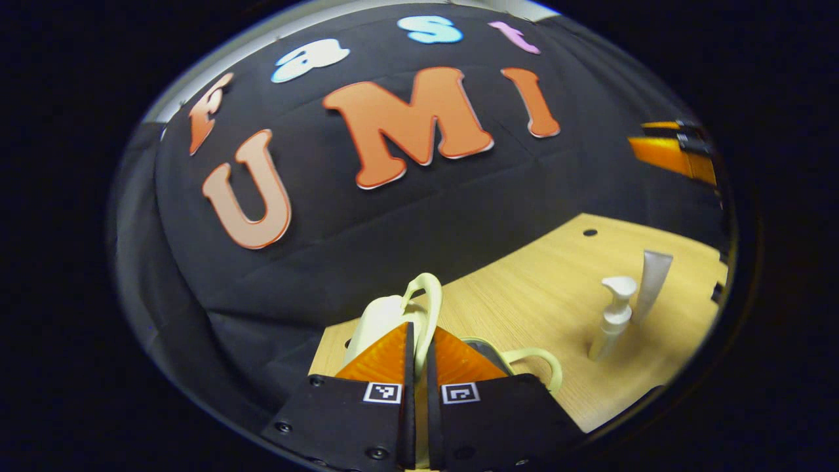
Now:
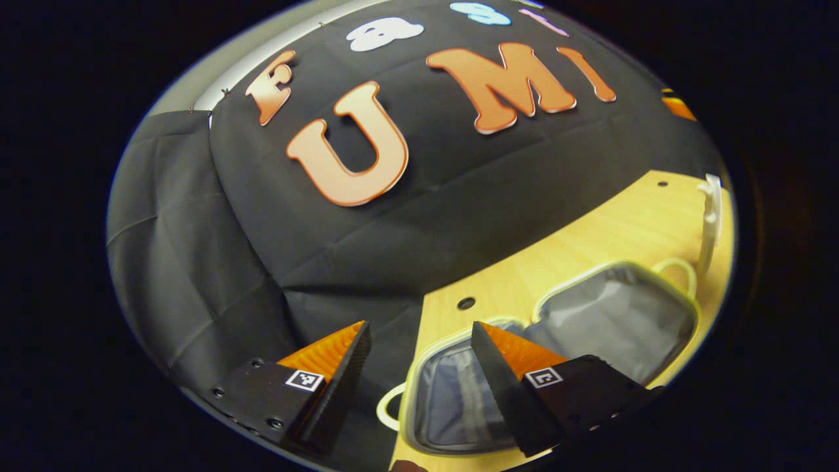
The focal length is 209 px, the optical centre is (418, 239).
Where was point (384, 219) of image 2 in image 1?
[278, 264]
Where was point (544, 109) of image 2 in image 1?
[445, 155]
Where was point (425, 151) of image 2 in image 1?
[307, 207]
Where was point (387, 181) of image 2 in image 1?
[275, 233]
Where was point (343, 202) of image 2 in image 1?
[245, 244]
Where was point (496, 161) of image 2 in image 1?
[374, 216]
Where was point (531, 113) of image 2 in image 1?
[426, 161]
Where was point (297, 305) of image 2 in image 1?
[219, 325]
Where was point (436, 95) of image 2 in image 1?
[325, 146]
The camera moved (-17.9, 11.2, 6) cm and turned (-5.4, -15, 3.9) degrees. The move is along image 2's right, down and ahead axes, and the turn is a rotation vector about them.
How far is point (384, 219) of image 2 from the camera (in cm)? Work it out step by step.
In image 1: (278, 264)
Lens distortion: too large to triangulate
Depth ≈ 54.4 cm
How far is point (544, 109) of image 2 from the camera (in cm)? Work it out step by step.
In image 1: (445, 155)
Lens distortion: too large to triangulate
Depth ≈ 40.6 cm
